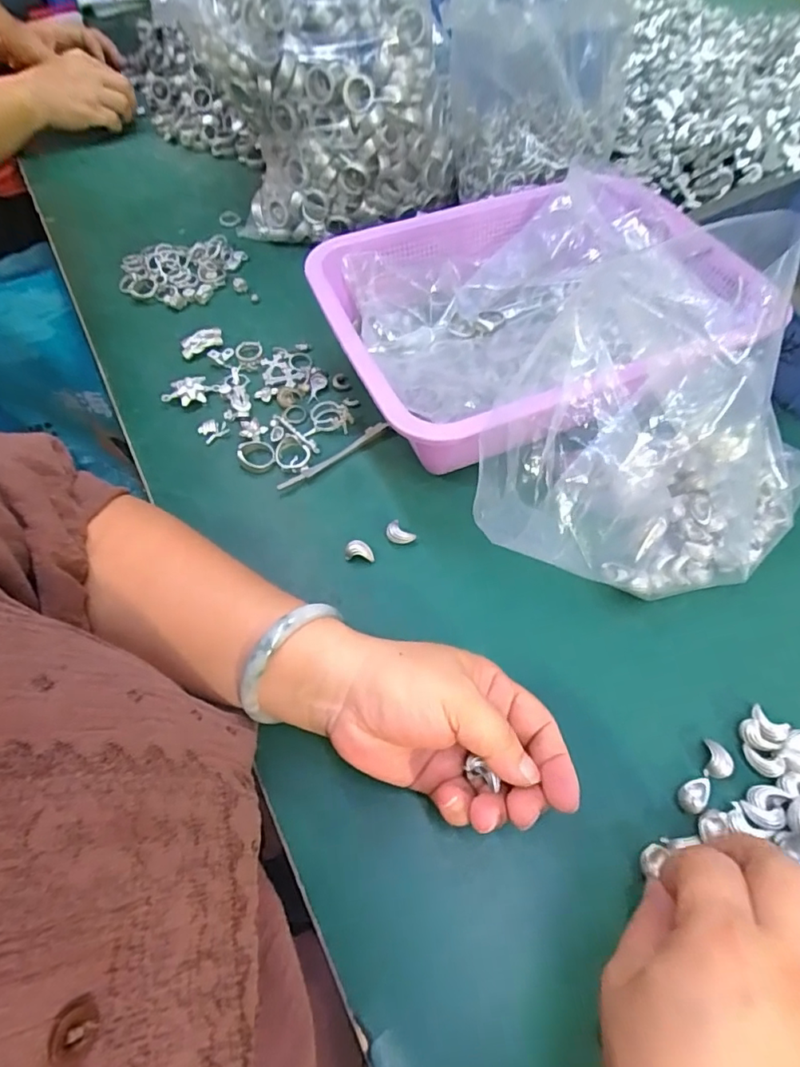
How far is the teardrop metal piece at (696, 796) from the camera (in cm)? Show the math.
Edges: (695, 778), (695, 816)
Physical span ~ 1.9 cm
Span in pixels = 816 - 778 = 38 px
Focal length ~ 530 px
Depth = focal length * physical span / span in pixels = 530 * 1.9 / 38 = 26.5 cm
